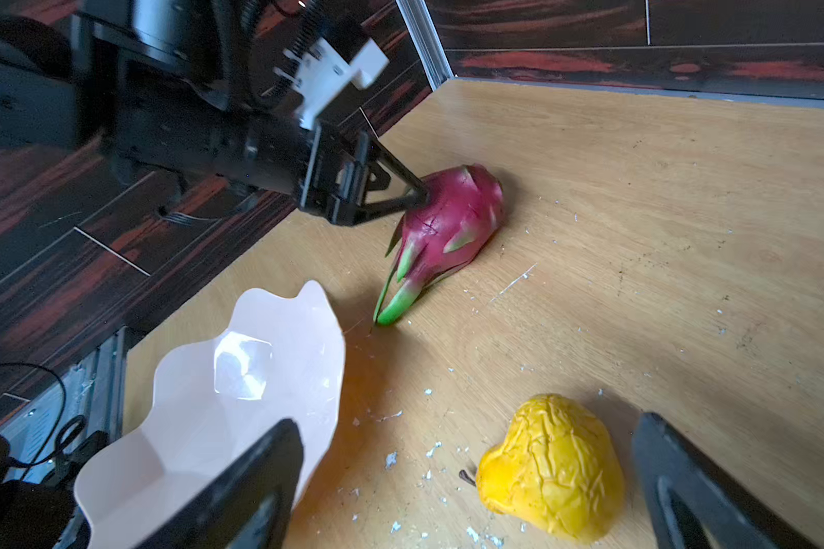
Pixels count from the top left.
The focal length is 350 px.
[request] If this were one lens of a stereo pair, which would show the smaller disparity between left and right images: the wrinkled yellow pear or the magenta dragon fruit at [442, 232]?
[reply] The magenta dragon fruit
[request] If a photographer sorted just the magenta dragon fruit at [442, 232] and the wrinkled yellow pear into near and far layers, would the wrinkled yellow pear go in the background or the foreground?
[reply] The foreground
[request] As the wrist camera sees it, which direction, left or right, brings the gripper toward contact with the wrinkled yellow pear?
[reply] Right
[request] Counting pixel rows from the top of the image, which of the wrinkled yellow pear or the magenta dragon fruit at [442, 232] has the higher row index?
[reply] The wrinkled yellow pear
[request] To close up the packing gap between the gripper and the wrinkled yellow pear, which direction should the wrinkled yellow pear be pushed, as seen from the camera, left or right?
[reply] Left
